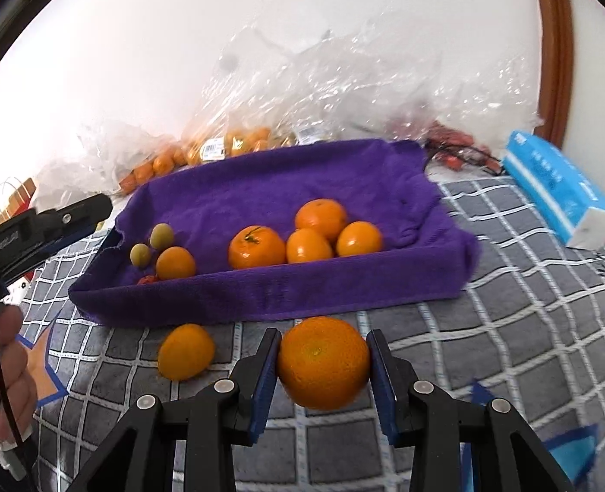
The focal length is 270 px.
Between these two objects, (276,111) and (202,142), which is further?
(202,142)

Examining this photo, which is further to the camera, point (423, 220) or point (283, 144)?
point (283, 144)

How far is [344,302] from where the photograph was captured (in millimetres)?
164

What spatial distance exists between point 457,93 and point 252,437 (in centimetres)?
51.8

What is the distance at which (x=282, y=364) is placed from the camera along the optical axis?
0.10 m

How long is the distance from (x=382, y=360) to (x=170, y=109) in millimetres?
567

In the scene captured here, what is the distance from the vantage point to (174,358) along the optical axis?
137mm

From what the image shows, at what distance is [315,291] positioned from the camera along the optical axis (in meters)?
0.16

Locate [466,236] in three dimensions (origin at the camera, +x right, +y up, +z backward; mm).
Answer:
(133, 11, -188)

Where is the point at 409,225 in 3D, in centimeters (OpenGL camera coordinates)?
(8.8, 1.8, -20.7)

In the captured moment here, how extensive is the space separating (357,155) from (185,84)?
374 mm

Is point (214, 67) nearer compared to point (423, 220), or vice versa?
point (423, 220)

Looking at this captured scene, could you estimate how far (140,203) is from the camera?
0.30 meters

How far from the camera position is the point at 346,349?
93 millimetres

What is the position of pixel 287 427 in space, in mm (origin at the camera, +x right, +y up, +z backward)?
(-10, -96, -118)

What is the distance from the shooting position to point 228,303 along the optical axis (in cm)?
16.6

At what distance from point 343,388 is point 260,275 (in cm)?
9.0

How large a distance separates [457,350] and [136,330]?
0.777 ft

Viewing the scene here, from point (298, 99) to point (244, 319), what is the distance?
32.5 cm

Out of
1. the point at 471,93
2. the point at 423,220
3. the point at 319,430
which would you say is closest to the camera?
the point at 319,430

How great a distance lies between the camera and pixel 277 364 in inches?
3.89

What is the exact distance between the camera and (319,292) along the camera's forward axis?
162 millimetres

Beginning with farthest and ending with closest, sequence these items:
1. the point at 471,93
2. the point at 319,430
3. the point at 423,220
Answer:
the point at 471,93 → the point at 423,220 → the point at 319,430
